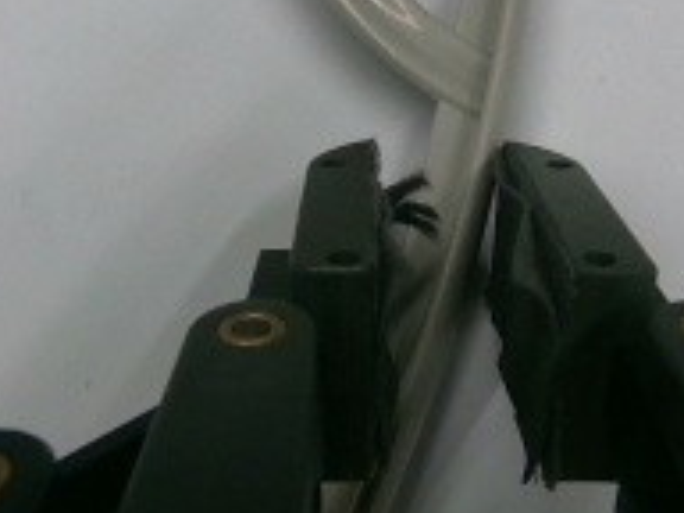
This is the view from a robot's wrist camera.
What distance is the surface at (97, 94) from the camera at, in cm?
Approximately 11.9 centimetres.
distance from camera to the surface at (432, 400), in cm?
The camera is 9.7 centimetres from the surface at (432, 400).
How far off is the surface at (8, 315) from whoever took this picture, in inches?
4.4 inches from the camera.
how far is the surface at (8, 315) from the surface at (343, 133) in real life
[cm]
About 5.3 centimetres.
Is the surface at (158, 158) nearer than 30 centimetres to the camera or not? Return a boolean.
true
